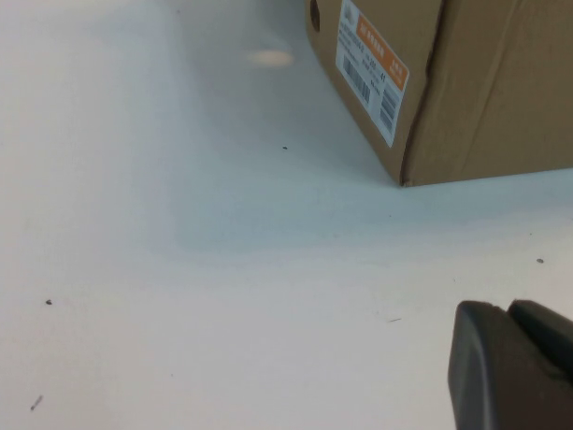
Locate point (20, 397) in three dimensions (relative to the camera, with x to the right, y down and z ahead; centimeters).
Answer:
(-10.5, 7.2, 22.3)

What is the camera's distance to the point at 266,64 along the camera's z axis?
44.5cm

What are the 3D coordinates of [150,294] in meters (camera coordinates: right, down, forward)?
(-0.063, 0.037, 0.265)

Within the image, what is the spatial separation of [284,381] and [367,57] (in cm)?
21.3

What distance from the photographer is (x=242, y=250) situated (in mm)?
290

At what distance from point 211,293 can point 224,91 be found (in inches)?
7.52

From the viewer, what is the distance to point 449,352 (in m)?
0.251

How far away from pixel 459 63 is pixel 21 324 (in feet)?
0.779

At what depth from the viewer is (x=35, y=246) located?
284 millimetres

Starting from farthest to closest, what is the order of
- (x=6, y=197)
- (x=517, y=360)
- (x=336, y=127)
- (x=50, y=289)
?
(x=336, y=127), (x=6, y=197), (x=50, y=289), (x=517, y=360)

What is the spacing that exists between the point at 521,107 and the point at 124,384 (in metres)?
0.246

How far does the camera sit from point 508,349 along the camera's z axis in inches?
3.49

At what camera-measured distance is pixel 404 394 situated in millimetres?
233

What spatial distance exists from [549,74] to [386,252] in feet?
0.415

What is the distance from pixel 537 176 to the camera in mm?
353

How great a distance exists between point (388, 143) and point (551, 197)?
10.1 cm

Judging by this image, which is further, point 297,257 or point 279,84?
point 279,84

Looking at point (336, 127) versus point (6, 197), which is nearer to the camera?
point (6, 197)

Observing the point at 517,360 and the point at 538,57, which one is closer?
the point at 517,360

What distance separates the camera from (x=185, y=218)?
306 mm

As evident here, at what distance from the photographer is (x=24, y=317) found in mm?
252

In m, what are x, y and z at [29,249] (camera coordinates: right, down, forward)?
(-0.127, 0.017, 0.283)

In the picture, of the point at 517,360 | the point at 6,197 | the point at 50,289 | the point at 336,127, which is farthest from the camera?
the point at 336,127
